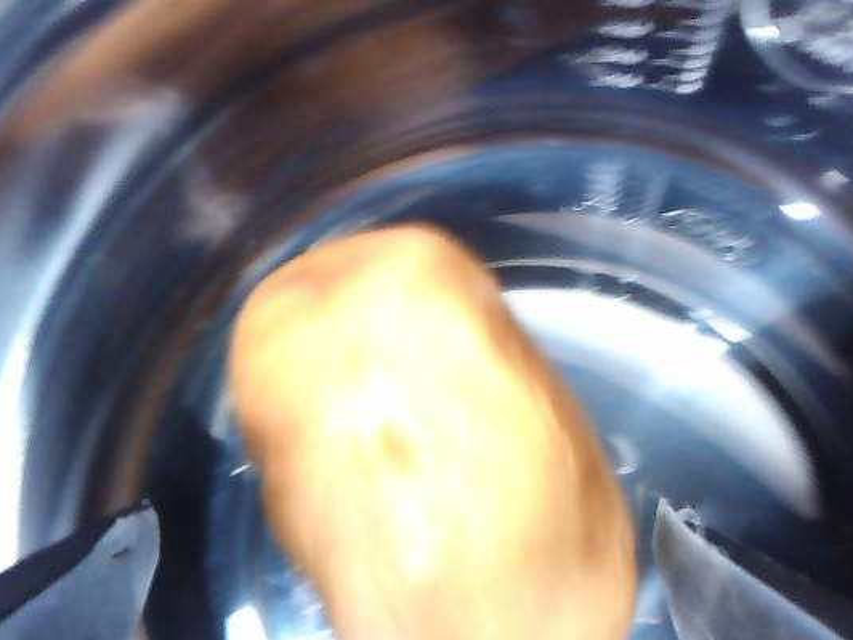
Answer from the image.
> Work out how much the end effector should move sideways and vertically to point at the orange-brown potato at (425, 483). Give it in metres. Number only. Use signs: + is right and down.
0.001, -0.030
